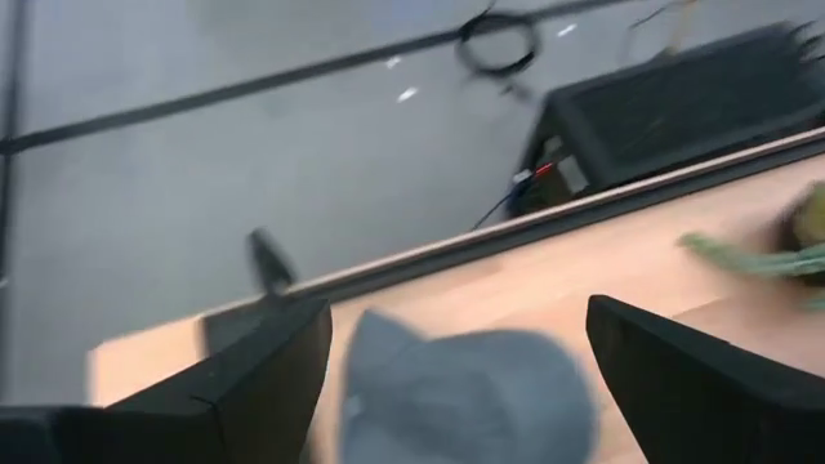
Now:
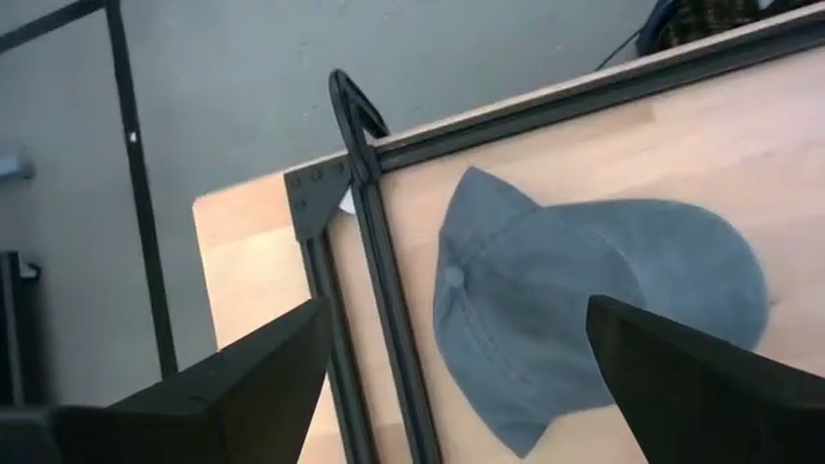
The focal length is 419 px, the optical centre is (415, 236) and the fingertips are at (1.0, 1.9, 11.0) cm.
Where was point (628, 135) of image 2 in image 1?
[486, 282]
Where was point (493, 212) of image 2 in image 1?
[383, 347]
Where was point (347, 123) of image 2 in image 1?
[262, 274]
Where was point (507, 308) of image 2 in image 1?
[401, 429]
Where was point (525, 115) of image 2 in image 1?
[408, 268]
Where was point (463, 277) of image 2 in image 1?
[363, 404]
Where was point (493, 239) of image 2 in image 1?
[386, 368]
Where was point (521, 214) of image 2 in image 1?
[407, 347]
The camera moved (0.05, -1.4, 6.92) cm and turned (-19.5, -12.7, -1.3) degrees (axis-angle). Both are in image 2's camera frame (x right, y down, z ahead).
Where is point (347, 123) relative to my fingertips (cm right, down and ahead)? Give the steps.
In image 1: (262, 274)
Lens distortion: small, but the point shifts too little to triangulate reliably
Depth by eye ≈ 31.7 cm
Right of the camera = (x − centre x) × depth ÷ focal length = (347 − 415) × 31.7 ÷ 419 = -5.1 cm
Down from the camera = (y − centre y) × depth ÷ focal length = (123 − 236) × 31.7 ÷ 419 = -8.5 cm
Offset = (right, down, depth) − fingertips = (-5.1, -8.5, 31.7) − (1.0, 1.9, 11.0) = (-6.1, -10.4, 20.7) cm
Between the fingers? no
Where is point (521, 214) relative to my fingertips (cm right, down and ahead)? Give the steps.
In image 1: (407, 347)
Lens distortion: small
Without the rotation = (407, 347) rotated by (19.5, 12.7, 1.3) degrees = (500, 203)
Parallax in x = 500 − 521 = -21 px
Pixels from centre = 500 − 415 = 85 px
Depth = (focal length × move right − pixels from centre × move ahead) ÷ parallax = (419 × 0.05 − 85 × 6.92) ÷ (-21) = (20.95 − 588.2) ÷ (-21) = -567.25 ÷ (-21) = 27.0 cm
Right of the camera = (x − centre x) × depth ÷ focal length = (521 − 415) × 27.0 ÷ 419 = 6.8 cm
Down from the camera = (y − centre y) × depth ÷ focal length = (214 − 236) × 27.0 ÷ 419 = -1.4 cm
Offset = (right, down, depth) − fingertips = (6.8, -1.4, 27.0) − (1.0, 1.9, 11.0) = (5.8, -3.3, 16.0) cm
Between the fingers? no
